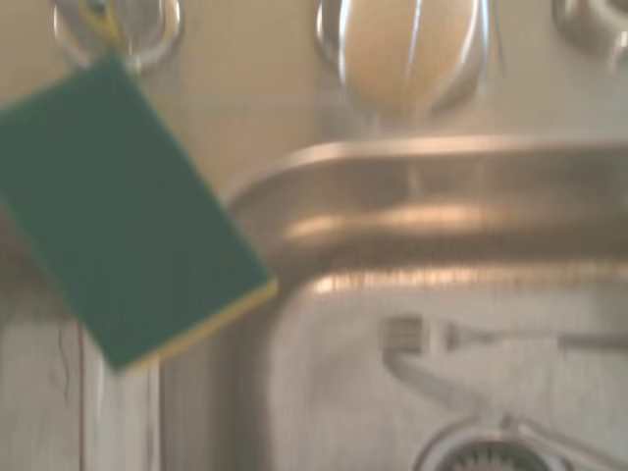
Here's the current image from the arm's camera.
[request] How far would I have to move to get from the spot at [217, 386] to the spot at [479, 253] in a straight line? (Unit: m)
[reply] 0.200 meters
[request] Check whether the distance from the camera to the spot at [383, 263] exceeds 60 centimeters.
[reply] no
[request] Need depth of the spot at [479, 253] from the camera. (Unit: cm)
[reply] 41.2 centimeters
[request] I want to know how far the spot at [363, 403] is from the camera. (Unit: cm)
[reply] 39.9 centimeters
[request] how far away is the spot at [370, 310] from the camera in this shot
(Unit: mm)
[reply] 407 millimeters
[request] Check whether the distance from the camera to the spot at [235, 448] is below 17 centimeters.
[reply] no
